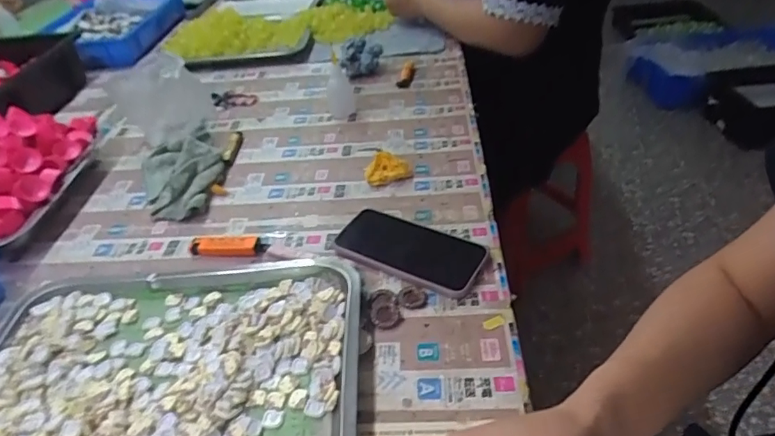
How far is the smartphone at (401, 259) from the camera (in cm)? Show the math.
Edges: (341, 230), (478, 275)
True span parallel to the image plane ≈ 15.2 cm
Apparent span = √((478 − 341)² + (275 − 230)²) = 144 px
Focal length ≈ 510 px
Distance from the camera = focal length × true span ÷ apparent span = 510 × 15.2 ÷ 144 = 53.8 cm
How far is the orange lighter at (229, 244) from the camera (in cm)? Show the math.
Edges: (189, 246), (269, 246)
True span parallel to the image plane ≈ 9.0 cm
Apparent span = 269 − 189 = 80 px
Distance from the camera = focal length × true span ÷ apparent span = 510 × 9.0 ÷ 80 = 57.4 cm
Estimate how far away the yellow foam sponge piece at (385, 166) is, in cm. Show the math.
Edges: (364, 173), (413, 173)
True span parallel to the image plane ≈ 6.1 cm
Apparent span = 413 − 364 = 49 px
Distance from the camera = focal length × true span ÷ apparent span = 510 × 6.1 ÷ 49 = 63.5 cm
